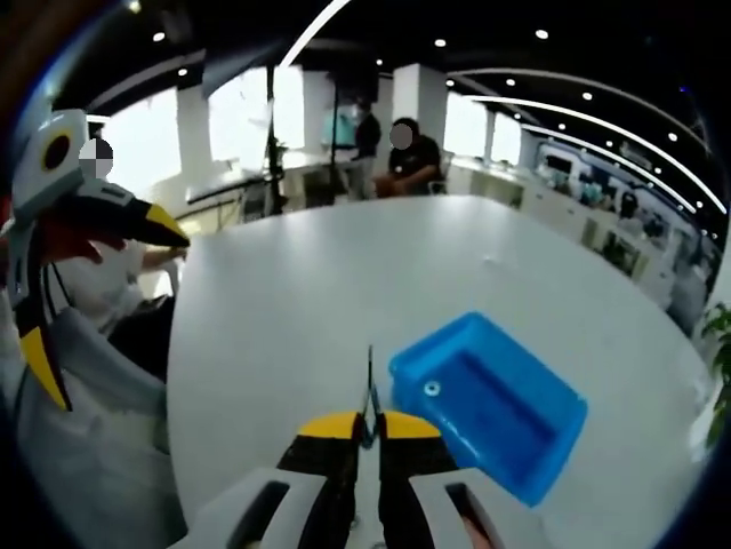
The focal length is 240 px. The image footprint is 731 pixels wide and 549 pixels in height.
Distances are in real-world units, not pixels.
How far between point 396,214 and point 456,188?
8.574 feet

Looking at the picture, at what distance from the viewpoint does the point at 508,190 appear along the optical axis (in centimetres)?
276.4

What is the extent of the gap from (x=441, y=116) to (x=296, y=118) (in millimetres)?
2325

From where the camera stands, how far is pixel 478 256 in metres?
0.466

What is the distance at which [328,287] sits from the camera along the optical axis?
0.357 metres

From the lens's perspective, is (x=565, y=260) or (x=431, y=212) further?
(x=431, y=212)

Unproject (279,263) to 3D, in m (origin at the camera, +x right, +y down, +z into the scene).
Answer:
(-0.160, -0.052, 0.412)

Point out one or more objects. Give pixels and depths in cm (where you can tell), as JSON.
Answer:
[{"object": "container", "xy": [503, 439], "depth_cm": 17.1}, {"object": "tweezers", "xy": [371, 398]}]

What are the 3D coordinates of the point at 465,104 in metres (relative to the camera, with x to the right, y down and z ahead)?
(1.944, -3.779, 3.494)

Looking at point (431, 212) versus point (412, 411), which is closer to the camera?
point (412, 411)

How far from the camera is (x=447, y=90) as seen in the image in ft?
8.798

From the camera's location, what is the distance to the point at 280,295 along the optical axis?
13.28 inches

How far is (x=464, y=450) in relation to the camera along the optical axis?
13.8 centimetres

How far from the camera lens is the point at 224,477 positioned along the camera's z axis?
132mm

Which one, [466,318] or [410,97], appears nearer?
[466,318]

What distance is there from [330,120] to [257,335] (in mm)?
1928

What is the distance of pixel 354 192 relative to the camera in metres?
2.168

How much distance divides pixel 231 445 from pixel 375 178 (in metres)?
2.195
